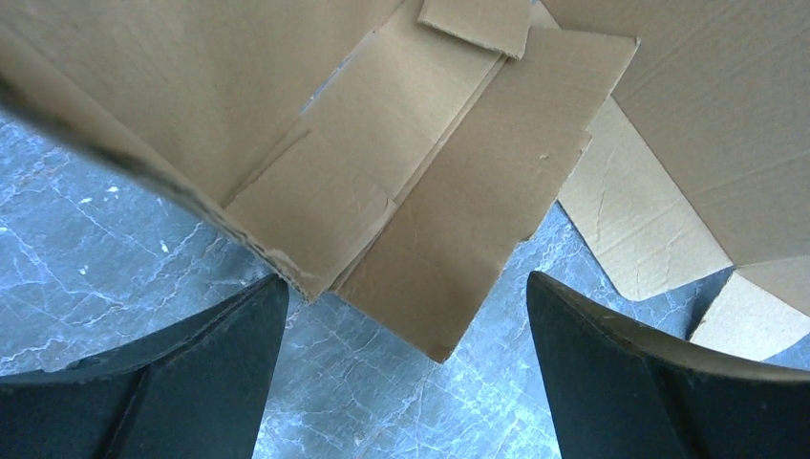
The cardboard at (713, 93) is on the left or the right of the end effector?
right

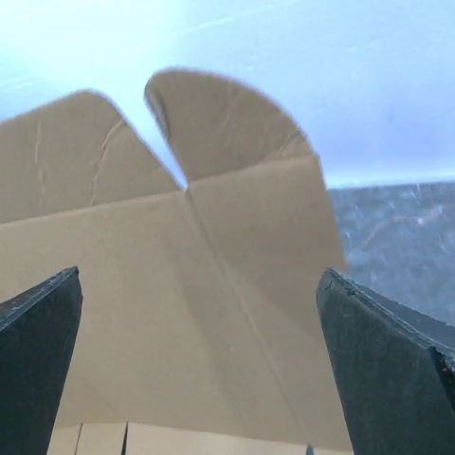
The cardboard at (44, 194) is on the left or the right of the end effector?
left

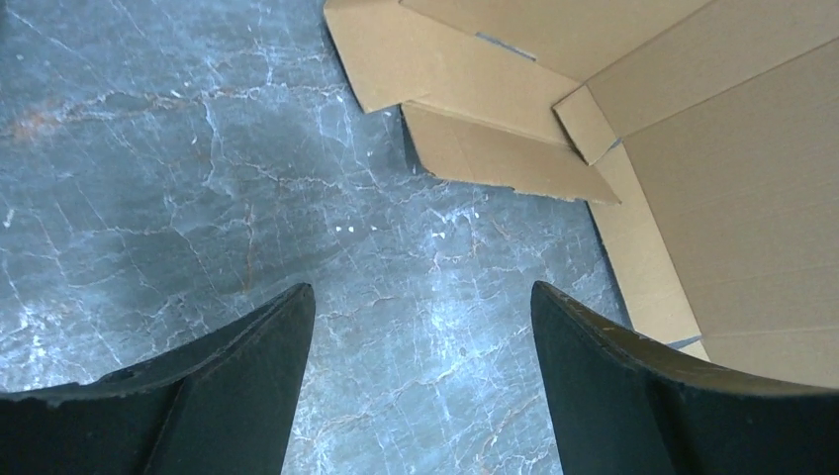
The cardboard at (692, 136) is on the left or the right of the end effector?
right

